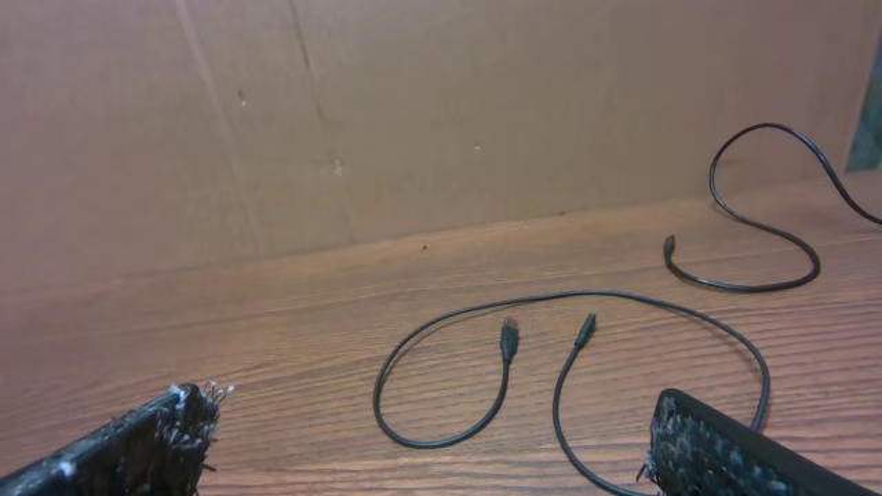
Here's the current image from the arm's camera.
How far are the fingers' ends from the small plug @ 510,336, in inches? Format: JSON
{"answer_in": 12.2}
